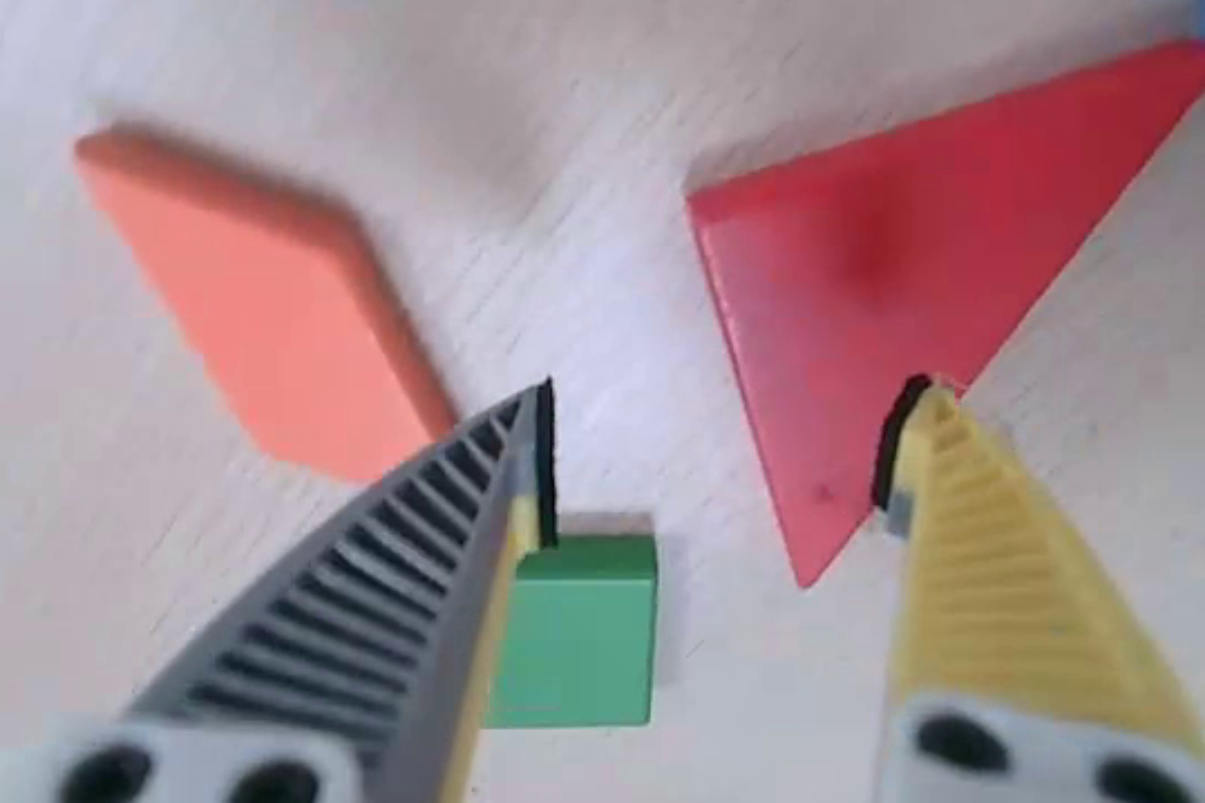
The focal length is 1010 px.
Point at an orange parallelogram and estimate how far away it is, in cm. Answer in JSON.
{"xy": [255, 307], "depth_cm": 13.8}
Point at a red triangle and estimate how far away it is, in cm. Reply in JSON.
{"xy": [924, 249], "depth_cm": 13.8}
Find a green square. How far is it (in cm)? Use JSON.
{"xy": [577, 629], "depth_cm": 16.0}
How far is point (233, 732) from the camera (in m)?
0.073
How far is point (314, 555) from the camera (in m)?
0.094
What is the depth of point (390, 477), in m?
0.105
